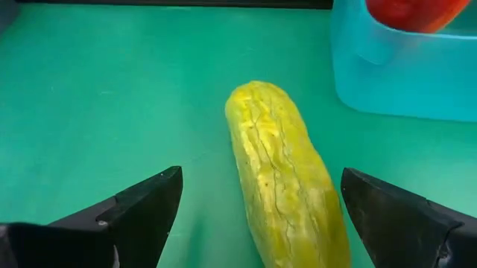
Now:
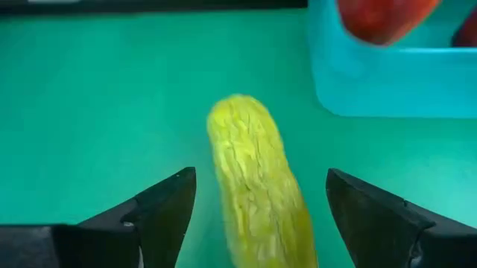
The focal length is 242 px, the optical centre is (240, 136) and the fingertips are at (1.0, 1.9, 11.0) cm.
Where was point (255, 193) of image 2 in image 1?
[281, 171]
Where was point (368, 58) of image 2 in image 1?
[396, 45]
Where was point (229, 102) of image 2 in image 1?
[250, 86]
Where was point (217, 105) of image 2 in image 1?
[237, 89]
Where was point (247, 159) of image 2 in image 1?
[270, 138]
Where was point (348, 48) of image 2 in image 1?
[374, 34]
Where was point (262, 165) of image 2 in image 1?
[287, 145]
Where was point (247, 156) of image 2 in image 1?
[271, 135]
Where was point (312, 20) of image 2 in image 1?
[336, 15]
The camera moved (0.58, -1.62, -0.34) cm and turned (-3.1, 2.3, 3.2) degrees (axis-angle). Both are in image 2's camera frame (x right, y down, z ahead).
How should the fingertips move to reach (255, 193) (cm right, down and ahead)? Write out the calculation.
Match in image 1: (281, 171)
Lens distortion: small
With the camera's turn undone = (281, 171) rotated by (3.1, -2.3, -3.2) degrees = (272, 156)
Disparity in y = 156 - 193 = -37 px
Pixels from centre = 156 - 136 = 20 px
Depth = (focal length * move down - pixels from centre * move ahead) / disparity = (242 * (-1.62) - 20 * (-0.34)) / (-37) = (-392.04 - (-6.8)) / (-37) = -385.24 / (-37) = 10.4 cm
Right of the camera = (x - centre x) * depth / focal length = (255 - 240) * 10.4 / 242 = 0.6 cm
Down from the camera = (y - centre y) * depth / focal length = (193 - 136) * 10.4 / 242 = 2.4 cm
Offset = (right, down, depth) - fingertips = (0.6, 2.4, 10.4) - (1.0, 1.9, 11.0) = (-0.4, 0.5, -0.6) cm
Between the fingers? yes
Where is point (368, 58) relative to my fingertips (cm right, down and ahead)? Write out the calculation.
Match in image 1: (396, 45)
Lens distortion: small
With the camera's turn undone = (396, 45) rotated by (3.1, -2.3, -3.2) degrees = (380, 24)
Disparity in y = 24 - 58 = -34 px
Pixels from centre = 24 - 136 = -112 px
Depth = (focal length * move down - pixels from centre * move ahead) / disparity = (242 * (-1.62) - (-112) * (-0.34)) / (-34) = (-392.04 - 38.08) / (-34) = -430.12 / (-34) = 12.7 cm
Right of the camera = (x - centre x) * depth / focal length = (368 - 240) * 12.7 / 242 = 6.7 cm
Down from the camera = (y - centre y) * depth / focal length = (58 - 136) * 12.7 / 242 = -4.1 cm
Offset = (right, down, depth) - fingertips = (6.7, -4.1, 12.7) - (1.0, 1.9, 11.0) = (5.7, -6.0, 1.7) cm
Between the fingers? no
